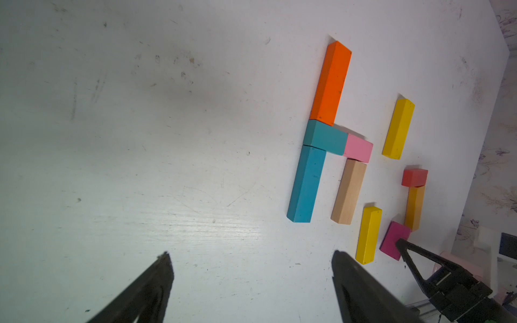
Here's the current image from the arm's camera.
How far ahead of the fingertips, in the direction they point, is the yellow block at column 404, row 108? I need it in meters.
approximately 0.24 meters

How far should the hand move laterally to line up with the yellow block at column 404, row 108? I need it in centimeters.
24 centimeters to the right

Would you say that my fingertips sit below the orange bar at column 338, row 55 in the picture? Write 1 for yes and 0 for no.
1

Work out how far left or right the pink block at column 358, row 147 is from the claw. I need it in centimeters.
14 centimeters to the right

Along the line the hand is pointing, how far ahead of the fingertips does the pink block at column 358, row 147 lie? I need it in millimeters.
approximately 172 millimeters

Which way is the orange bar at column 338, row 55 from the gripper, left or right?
right

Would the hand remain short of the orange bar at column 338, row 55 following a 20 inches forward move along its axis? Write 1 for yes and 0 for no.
0

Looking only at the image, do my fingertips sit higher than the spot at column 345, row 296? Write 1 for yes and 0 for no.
1

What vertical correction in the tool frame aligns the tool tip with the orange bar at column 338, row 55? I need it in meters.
0.09 meters up

